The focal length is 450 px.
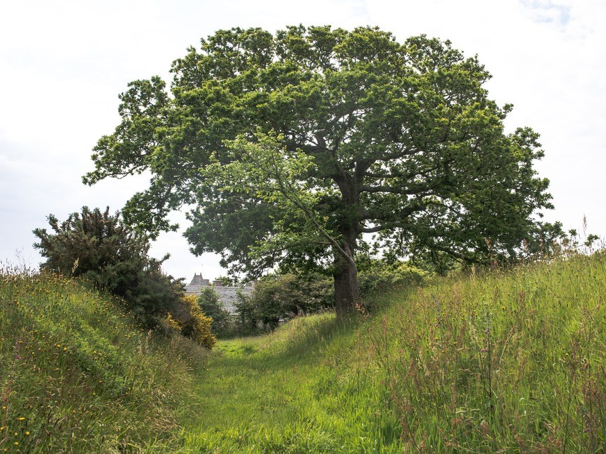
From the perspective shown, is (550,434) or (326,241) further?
(326,241)

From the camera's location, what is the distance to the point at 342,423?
5990 millimetres

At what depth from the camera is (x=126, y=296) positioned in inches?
541

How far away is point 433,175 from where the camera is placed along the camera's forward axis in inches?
672

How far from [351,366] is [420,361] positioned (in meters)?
2.62

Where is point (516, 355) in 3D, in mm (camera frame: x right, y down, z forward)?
(2706, 1623, 5563)

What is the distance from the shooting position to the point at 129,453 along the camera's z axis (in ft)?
18.0

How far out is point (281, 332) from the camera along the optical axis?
76.3 ft

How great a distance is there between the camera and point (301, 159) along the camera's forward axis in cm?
1425

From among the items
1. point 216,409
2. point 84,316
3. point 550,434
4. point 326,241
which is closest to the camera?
point 550,434

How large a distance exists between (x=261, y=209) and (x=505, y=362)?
38.5 feet

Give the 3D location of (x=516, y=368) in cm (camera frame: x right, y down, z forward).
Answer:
(252, 167, 519)

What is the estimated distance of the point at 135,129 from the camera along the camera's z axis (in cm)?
1954

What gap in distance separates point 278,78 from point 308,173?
3.67 meters

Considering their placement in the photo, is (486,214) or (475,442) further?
(486,214)

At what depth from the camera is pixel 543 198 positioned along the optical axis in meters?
18.5

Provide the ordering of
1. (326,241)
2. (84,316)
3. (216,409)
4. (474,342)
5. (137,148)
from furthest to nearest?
(137,148)
(326,241)
(84,316)
(216,409)
(474,342)

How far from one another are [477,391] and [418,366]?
849mm

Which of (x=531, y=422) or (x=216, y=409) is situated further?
(x=216, y=409)

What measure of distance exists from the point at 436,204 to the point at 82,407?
15062 mm

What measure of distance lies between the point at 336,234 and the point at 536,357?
36.2 ft

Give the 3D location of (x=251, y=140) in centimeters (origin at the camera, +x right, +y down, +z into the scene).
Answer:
(-185, -317, 1674)
